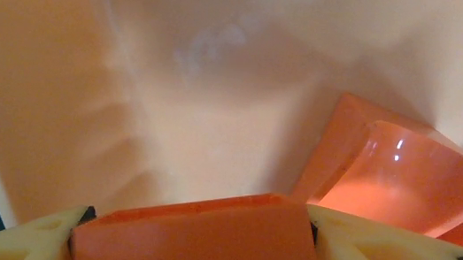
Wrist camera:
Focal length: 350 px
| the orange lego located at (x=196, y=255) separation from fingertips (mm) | 30 |
